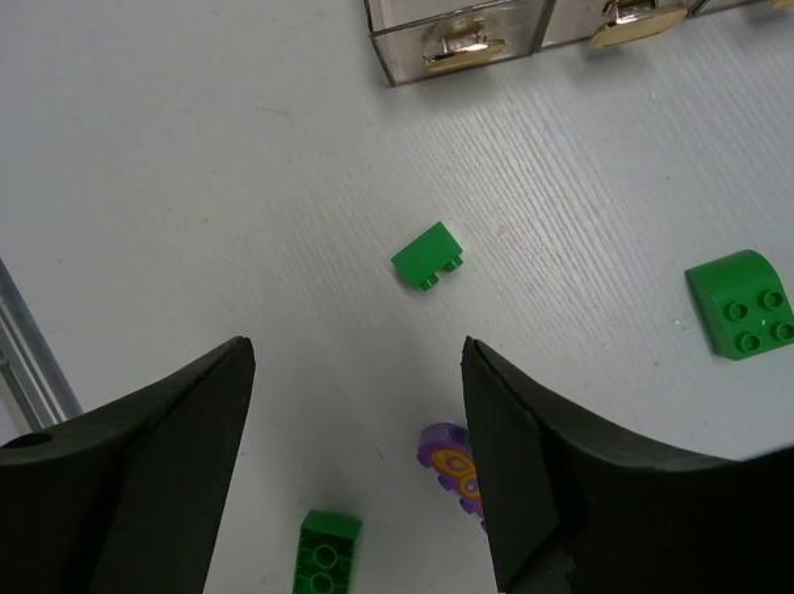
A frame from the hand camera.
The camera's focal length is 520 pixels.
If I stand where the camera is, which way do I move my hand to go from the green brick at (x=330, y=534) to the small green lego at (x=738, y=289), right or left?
right
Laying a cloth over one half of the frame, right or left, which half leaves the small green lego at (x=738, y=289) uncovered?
left
